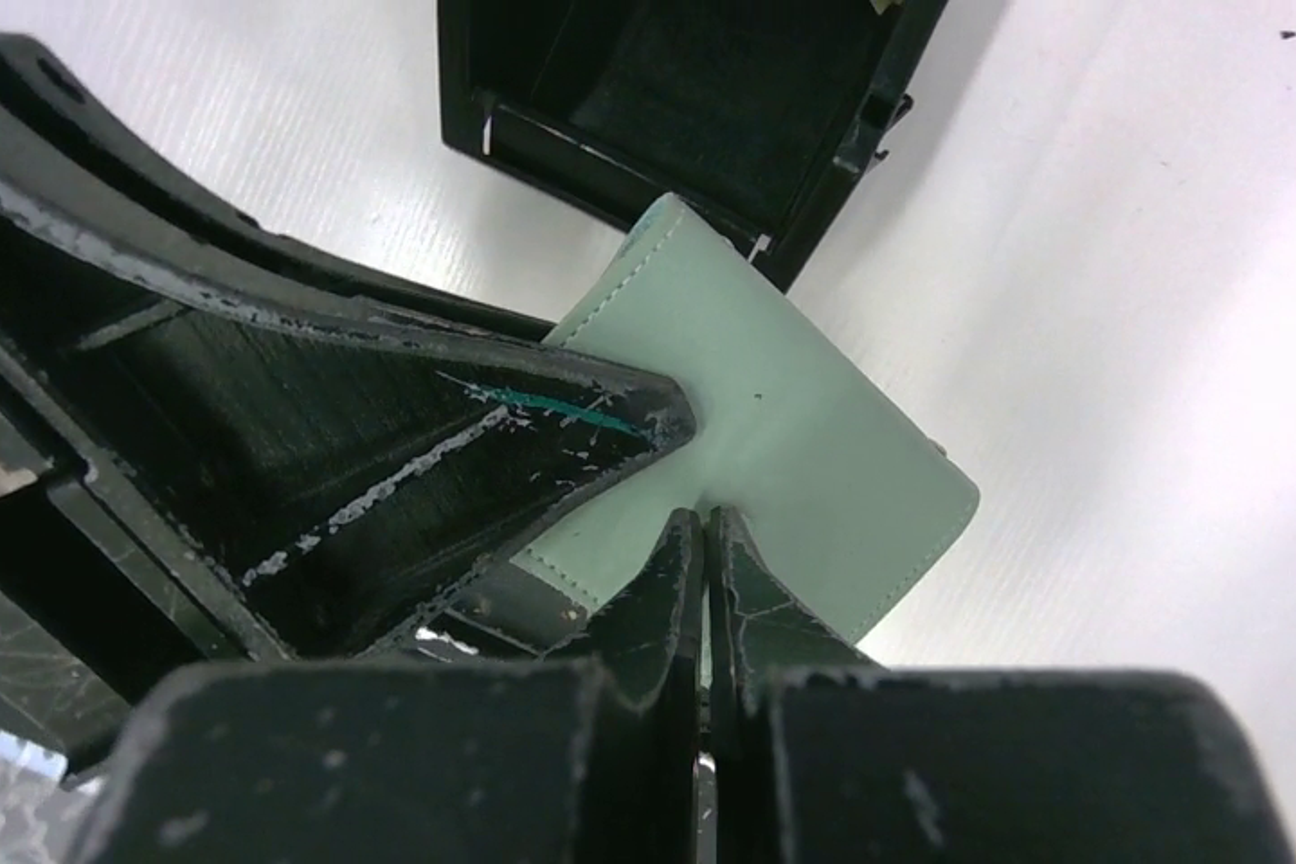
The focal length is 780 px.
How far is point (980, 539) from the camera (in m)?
0.296
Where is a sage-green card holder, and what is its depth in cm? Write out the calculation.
Pixel: (805, 454)
Opposite edges: (589, 605), (831, 343)
Apparent size = sqrt((831 - 589)**2 + (605 - 343)**2) = 357 px
Real size ~ 7.2 cm
Depth = focal length * real size / apparent size = 780 * 7.2 / 357 = 15.7 cm
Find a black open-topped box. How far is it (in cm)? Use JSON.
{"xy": [726, 103], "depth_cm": 27.0}
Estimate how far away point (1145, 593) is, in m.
0.299
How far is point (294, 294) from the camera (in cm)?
11.2
